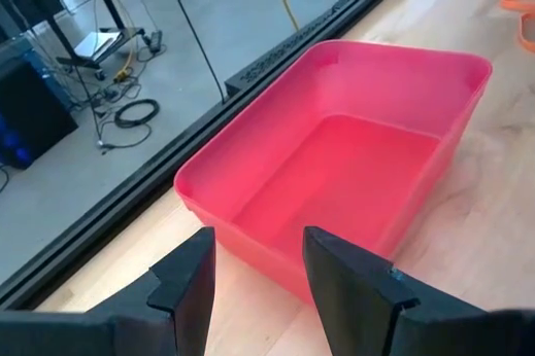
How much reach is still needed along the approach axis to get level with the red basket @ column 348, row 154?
Approximately 16.9 cm

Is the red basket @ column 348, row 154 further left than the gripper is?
No

